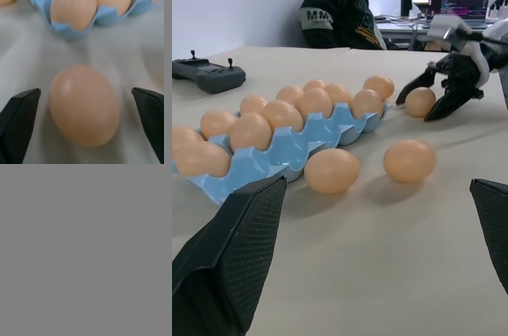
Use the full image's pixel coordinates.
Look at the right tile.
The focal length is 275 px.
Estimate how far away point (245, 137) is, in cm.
25.6
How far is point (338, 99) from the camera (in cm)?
34.0
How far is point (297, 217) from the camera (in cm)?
22.3
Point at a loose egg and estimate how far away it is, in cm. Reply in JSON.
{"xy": [419, 103], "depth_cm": 36.5}
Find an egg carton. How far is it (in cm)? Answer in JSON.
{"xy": [286, 143], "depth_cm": 26.5}
